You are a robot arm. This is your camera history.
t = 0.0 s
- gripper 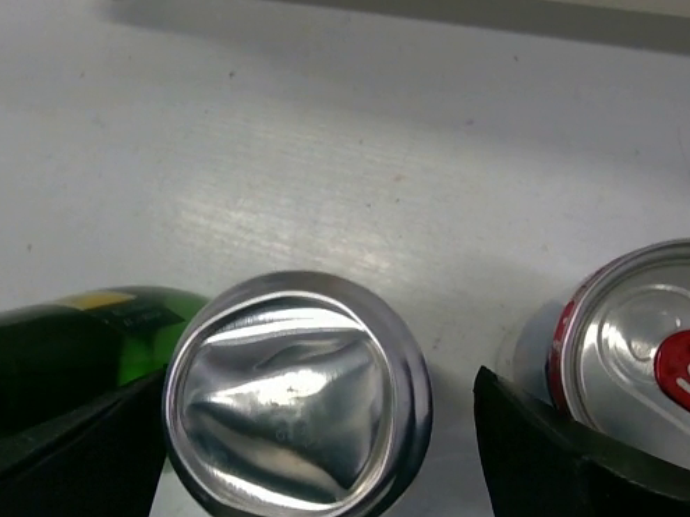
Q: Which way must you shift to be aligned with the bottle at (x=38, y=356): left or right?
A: left
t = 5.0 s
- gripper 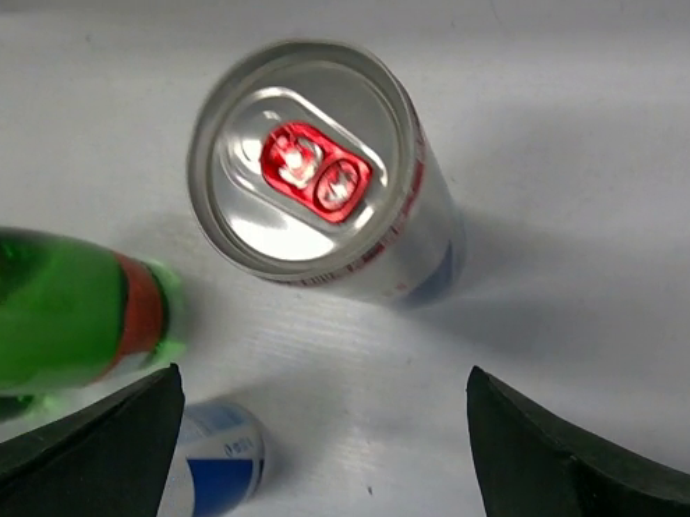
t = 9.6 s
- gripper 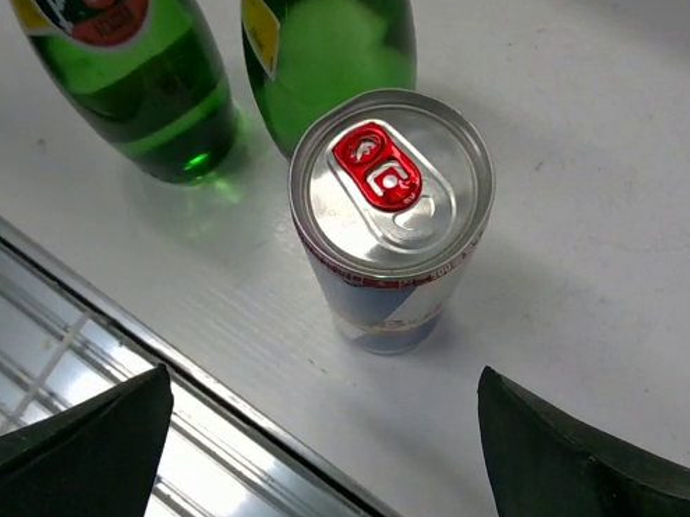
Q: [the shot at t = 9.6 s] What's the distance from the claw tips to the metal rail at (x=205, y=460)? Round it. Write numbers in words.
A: five inches
